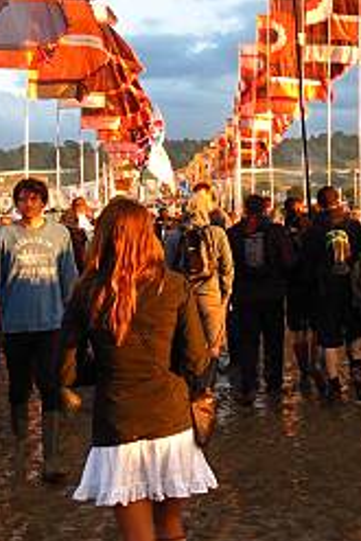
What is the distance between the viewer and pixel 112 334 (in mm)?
4798

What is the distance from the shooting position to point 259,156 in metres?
57.2

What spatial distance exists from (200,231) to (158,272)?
5580 millimetres

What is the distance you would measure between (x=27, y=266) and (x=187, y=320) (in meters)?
3.90

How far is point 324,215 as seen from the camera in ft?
39.3

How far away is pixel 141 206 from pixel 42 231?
4.05 meters

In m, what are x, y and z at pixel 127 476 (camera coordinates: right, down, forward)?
(-0.19, 0.74, 4.80)

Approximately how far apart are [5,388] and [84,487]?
901 centimetres

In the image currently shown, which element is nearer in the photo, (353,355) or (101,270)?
(101,270)

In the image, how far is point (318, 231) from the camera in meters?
12.0

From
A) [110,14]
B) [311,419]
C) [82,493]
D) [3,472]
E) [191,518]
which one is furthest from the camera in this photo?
[110,14]

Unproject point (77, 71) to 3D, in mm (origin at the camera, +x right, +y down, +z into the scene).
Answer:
(-2651, -5112, 32814)

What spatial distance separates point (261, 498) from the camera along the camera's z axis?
26.2 feet

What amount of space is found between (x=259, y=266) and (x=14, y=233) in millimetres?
3632

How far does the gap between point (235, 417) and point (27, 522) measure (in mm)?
3928

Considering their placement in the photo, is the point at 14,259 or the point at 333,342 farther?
the point at 333,342

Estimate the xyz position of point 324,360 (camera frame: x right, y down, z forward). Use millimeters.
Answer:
(1309, 804, 11841)

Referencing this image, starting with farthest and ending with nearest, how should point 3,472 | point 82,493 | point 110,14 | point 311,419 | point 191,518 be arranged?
point 110,14 → point 311,419 → point 3,472 → point 191,518 → point 82,493

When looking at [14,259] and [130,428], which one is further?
[14,259]

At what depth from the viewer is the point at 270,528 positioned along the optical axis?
7228 mm

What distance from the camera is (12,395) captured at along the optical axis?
31.0ft

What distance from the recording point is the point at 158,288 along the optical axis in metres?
4.88

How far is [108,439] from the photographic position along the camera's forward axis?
487cm
